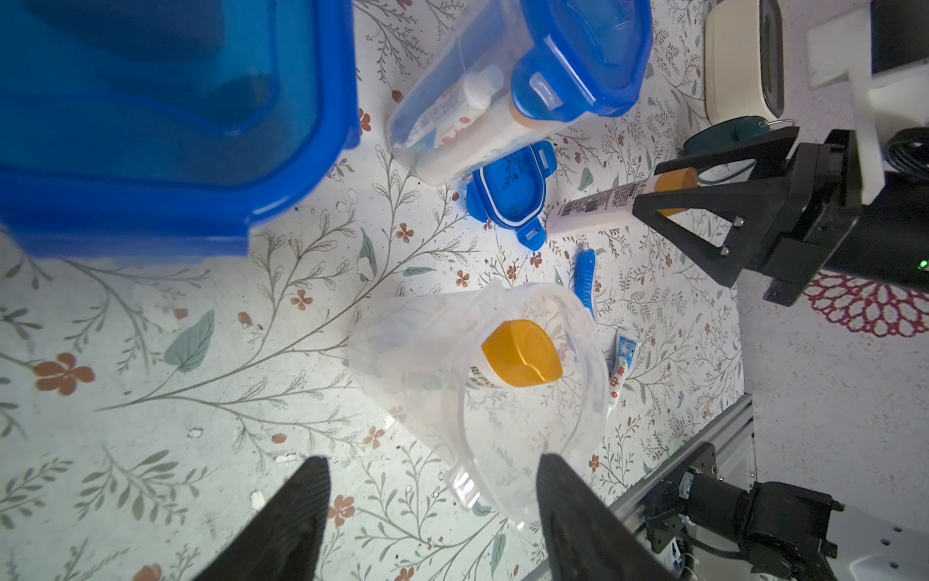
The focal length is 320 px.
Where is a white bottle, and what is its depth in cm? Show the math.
Location: (462, 103)
Edges: (441, 95), (467, 126)
Span in the image = √((467 − 441)² + (126 − 95)²) = 40 px
True span ≈ 2.1 cm
Distance from the camera = focal length × true span ÷ span in the image = 320 × 2.1 ÷ 40 = 16.8 cm
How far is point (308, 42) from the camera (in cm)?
7.6
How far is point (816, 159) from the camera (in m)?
0.202
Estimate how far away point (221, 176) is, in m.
0.066
